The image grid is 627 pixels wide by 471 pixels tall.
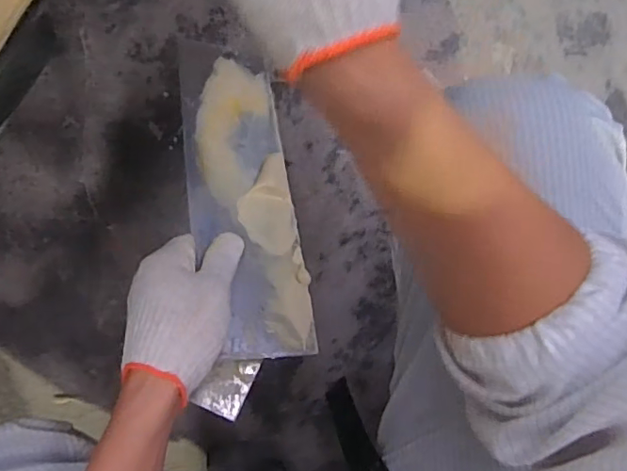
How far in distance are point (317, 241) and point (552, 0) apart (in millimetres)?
472

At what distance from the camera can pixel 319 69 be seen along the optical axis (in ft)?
0.632

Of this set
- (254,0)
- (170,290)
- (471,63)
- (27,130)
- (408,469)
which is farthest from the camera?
(471,63)

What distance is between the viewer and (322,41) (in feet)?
0.608

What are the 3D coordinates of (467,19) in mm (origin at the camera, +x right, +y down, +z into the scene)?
(213, -299, 724)

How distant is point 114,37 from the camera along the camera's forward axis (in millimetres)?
642

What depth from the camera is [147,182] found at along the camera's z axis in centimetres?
67.9

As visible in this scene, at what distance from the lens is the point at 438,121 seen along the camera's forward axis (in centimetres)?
20.9

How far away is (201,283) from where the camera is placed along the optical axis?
37.5 centimetres

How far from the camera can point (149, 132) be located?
66.6 centimetres

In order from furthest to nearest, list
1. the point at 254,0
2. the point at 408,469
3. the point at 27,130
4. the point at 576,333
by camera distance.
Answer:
the point at 27,130, the point at 408,469, the point at 576,333, the point at 254,0

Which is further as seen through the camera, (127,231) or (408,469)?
(127,231)

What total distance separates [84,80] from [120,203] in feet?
0.509

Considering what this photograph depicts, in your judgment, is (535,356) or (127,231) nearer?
(535,356)

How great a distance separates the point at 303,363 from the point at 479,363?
479mm

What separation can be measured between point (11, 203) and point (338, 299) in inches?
16.98

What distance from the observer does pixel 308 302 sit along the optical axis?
447 mm

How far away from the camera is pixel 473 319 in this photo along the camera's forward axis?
0.265 meters

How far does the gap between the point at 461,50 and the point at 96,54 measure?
1.578 ft

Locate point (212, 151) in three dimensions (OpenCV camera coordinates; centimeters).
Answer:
(-9.4, -7.8, 48.6)

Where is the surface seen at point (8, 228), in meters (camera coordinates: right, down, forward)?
(-0.374, -0.009, 0.642)

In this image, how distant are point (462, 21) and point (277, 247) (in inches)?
18.38
